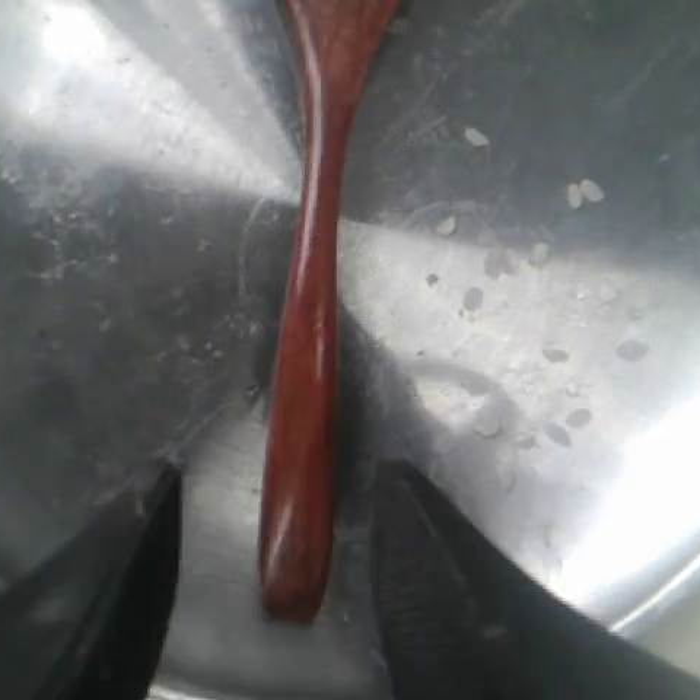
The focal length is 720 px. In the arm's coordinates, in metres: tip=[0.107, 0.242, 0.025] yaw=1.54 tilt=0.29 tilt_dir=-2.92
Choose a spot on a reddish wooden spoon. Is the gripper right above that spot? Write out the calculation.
Reddish wooden spoon: at (339, 32)
Spot straight below the gripper: (286, 478)
Gap right in the image: about 0.007 m
Gap up in the image: about 0.086 m
Image right, in the arm's axes = (cos(yaw), sin(yaw)) = (cos(1.54), sin(1.54)) = (0.031, 1.000)
Image up, in the arm's axes = (-sin(yaw), cos(yaw)) = (-1.000, 0.031)
Move = gap right * image right + gap up * image up = 0.007 * (0.031, 1.000) + 0.086 * (-1.000, 0.031) = (-0.086, 0.010) m
Target = tip + move = (0.107, 0.242) + (-0.086, 0.010) = (0.021, 0.252) m
Distance to move = sqrt((-0.086)^2 + 0.010^2) = 0.087 m
Lined up (within 0.02 m)? 0.087 >= 0.02, so no
